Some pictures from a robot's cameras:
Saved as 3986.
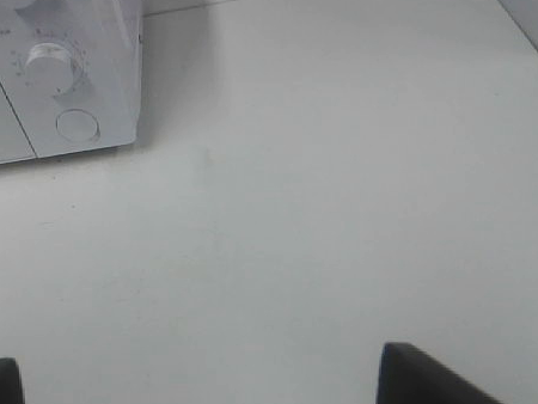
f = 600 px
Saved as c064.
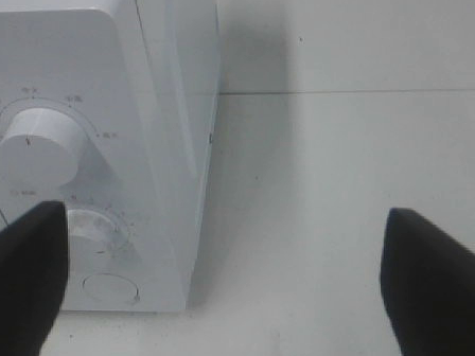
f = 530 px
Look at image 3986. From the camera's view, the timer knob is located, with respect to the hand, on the left.
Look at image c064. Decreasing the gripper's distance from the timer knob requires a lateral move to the left.
